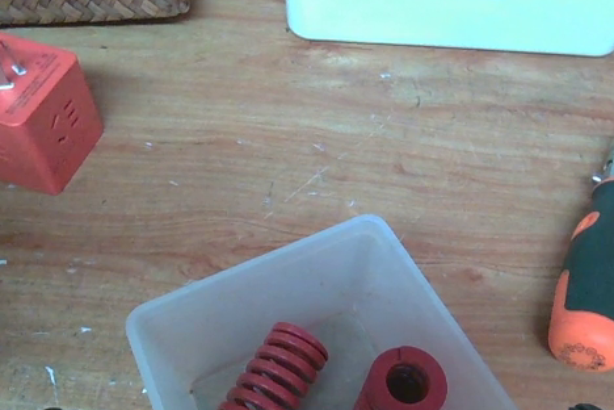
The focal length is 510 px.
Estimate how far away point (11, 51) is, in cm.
27.3
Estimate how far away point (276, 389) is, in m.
0.212
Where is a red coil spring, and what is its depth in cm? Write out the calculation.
Position in the image: (265, 396)
Edge pixels: (246, 370), (298, 402)
Size in pixels = √((298 − 246)² + (402 − 370)²) = 61 px
Physical size ≈ 2.6 cm
Distance = focal length × physical size ÷ size in pixels = 510 × 2.6 ÷ 61 = 21.7 cm
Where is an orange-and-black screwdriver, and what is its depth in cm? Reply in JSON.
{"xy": [601, 279], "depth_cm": 24.1}
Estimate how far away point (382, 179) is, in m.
0.315
